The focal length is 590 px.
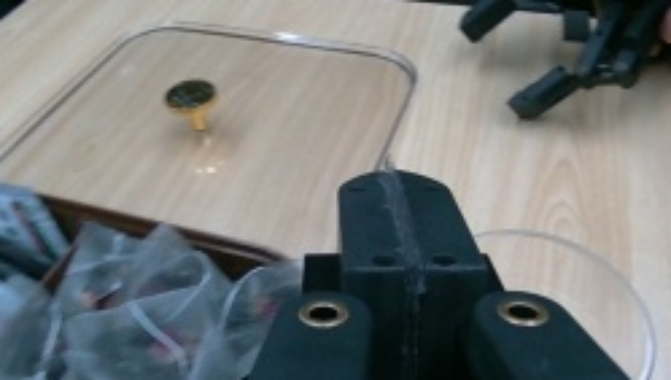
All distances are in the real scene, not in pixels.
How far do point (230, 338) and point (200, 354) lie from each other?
12mm

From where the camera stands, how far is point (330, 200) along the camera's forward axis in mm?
343

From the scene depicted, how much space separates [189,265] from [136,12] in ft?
1.219

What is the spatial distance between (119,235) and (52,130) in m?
0.199

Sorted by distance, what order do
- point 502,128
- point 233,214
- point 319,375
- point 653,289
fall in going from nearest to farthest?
point 319,375 < point 653,289 < point 233,214 < point 502,128

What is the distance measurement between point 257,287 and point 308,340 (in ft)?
0.508

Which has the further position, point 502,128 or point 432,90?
point 432,90

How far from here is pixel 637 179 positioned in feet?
1.115

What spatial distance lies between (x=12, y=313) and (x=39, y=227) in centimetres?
5.3

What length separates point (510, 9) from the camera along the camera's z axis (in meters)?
0.410

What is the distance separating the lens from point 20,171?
0.380 metres

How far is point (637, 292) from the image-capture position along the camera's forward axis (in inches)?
11.16

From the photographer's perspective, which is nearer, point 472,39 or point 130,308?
point 130,308

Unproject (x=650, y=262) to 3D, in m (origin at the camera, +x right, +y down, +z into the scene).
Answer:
(0.163, 0.038, 0.296)

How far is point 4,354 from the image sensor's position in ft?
0.692

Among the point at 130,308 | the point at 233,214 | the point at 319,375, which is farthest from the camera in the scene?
the point at 233,214

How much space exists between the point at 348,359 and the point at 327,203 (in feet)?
0.899

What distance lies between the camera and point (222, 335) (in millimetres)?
200

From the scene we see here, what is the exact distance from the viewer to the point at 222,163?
372 millimetres

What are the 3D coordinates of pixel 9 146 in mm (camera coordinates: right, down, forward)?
(-219, -28, 397)

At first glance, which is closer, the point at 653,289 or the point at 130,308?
the point at 130,308

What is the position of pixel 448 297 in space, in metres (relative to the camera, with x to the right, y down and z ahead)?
(0.017, 0.016, 0.086)

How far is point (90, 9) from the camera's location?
21.03 inches
